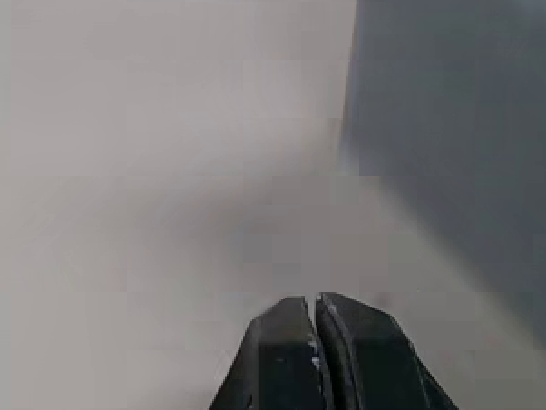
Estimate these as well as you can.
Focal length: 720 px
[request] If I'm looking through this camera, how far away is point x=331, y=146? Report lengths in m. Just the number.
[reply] 0.142
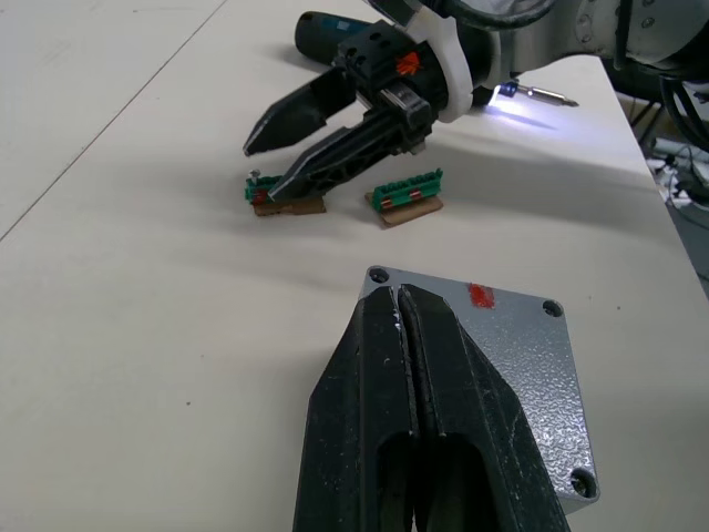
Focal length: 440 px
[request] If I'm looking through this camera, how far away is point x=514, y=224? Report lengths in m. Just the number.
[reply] 0.253
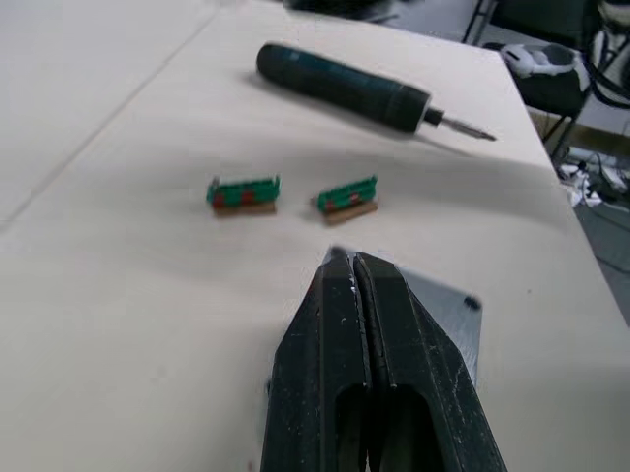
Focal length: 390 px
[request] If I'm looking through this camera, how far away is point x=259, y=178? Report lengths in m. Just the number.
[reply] 0.266
